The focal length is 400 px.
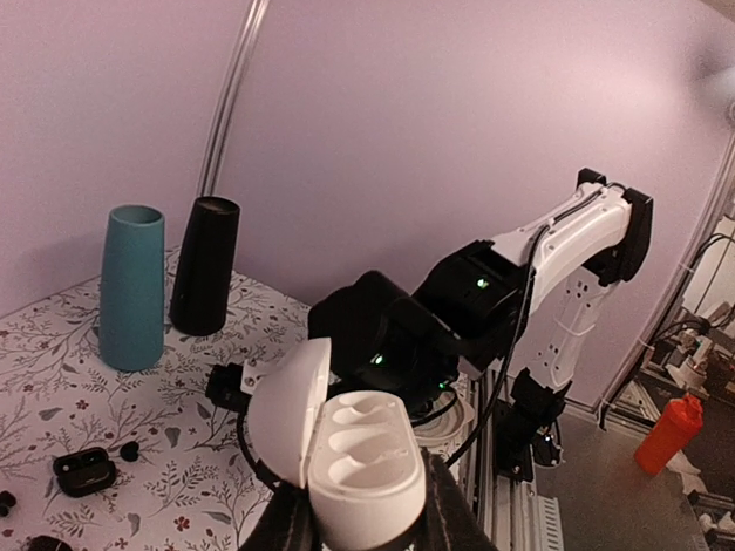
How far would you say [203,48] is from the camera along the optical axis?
2.129 feet

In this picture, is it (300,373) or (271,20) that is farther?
(271,20)

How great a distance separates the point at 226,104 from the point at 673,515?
4.055ft

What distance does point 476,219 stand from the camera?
736mm

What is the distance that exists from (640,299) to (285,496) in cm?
83.8

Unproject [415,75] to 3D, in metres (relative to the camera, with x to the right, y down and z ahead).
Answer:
(0.091, -0.376, 0.687)

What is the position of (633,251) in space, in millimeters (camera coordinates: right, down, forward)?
(302, -26, 386)

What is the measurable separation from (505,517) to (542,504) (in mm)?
81

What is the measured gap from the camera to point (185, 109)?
69.0 centimetres

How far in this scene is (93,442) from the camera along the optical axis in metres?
0.354

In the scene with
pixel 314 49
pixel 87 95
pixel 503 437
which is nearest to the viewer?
pixel 87 95

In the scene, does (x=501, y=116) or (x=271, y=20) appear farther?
(x=271, y=20)

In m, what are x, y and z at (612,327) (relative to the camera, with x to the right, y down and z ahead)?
(0.507, 0.110, 0.720)

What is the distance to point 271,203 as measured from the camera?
0.842 m

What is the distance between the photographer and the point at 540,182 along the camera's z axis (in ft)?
2.238

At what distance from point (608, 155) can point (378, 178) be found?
1.482 ft

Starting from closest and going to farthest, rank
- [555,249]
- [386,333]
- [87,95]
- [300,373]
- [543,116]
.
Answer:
[300,373] < [386,333] < [555,249] < [87,95] < [543,116]

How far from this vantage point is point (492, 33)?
62.4cm

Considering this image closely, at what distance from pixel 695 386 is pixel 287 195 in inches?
55.66

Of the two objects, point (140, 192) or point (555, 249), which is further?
point (140, 192)

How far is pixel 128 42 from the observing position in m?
0.480

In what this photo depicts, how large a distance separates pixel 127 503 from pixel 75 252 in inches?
17.61

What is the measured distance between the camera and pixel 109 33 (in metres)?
0.436
